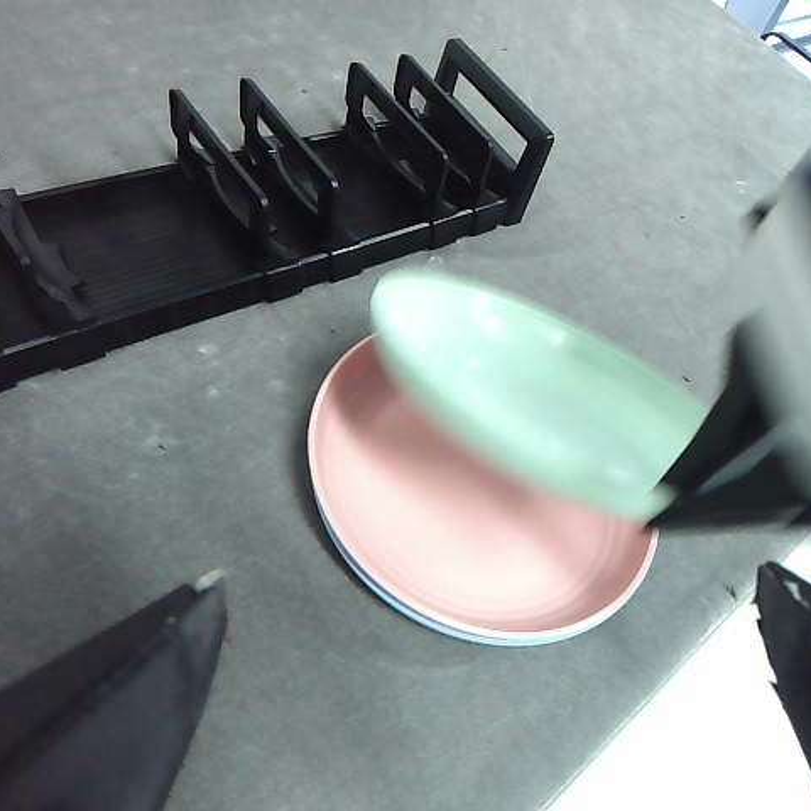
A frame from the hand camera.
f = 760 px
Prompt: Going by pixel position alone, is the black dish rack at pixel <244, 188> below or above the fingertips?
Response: above

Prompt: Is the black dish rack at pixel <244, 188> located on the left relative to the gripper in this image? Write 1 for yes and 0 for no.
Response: 1

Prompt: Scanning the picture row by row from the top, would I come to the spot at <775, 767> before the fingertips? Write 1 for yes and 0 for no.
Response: 0

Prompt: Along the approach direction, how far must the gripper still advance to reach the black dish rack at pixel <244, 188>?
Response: 343 mm

